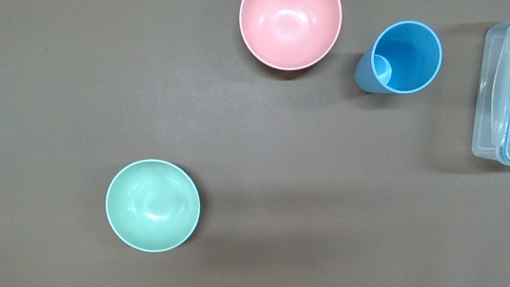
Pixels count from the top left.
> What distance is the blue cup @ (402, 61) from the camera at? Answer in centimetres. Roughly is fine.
48cm.
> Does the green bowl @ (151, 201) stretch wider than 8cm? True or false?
True.
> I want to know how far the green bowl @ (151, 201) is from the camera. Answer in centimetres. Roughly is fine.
54cm.
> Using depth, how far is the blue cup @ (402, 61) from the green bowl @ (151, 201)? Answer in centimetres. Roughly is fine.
41cm.
